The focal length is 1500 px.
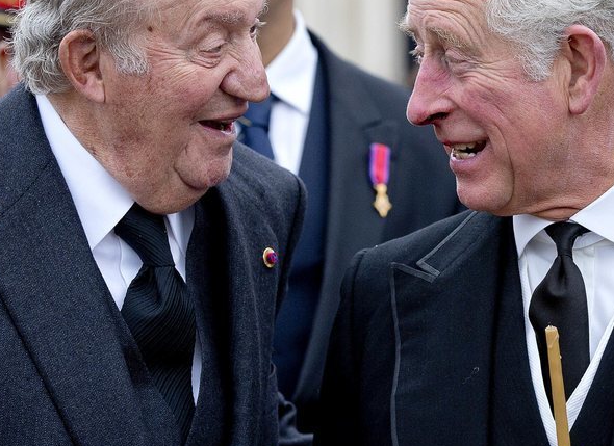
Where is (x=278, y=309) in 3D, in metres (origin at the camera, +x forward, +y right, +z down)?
(3.52, -0.07, 0.20)

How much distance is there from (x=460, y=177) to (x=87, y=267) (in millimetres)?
761

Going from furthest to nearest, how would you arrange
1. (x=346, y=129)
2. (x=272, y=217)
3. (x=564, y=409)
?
(x=346, y=129)
(x=272, y=217)
(x=564, y=409)

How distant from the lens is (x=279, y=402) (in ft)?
11.5

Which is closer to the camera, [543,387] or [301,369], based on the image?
[543,387]

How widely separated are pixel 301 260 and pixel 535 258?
1096mm

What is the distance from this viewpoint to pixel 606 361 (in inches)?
110

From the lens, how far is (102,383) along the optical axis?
8.84ft

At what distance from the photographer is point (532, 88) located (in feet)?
9.50

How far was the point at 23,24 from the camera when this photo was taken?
2.98 meters

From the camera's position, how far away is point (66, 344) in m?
2.70

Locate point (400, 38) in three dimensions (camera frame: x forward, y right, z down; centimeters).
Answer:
(1965, 122, -241)

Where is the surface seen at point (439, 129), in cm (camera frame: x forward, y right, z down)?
(303, 27, -19)

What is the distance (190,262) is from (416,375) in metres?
0.51

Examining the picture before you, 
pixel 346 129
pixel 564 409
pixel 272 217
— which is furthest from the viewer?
pixel 346 129

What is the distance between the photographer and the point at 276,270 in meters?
3.27

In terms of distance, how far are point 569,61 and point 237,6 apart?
0.65 metres

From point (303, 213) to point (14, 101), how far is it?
0.81 m

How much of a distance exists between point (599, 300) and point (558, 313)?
9cm

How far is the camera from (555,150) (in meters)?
2.92

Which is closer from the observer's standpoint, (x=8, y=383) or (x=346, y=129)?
(x=8, y=383)

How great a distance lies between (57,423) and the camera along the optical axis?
105 inches

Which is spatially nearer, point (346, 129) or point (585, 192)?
point (585, 192)
